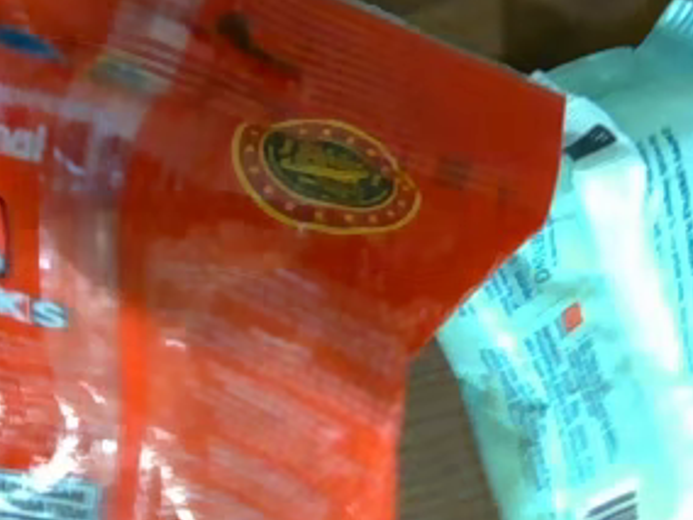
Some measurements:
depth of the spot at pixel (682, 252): 6.8 in
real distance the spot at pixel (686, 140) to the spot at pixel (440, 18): 2.2 in
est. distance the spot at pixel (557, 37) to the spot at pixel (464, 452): 3.9 in
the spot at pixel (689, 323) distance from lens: 7.1 in
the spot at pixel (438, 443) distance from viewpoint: 7.8 in
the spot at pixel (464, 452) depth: 7.9 in
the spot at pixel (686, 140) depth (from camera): 6.6 in
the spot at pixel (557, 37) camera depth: 7.1 in
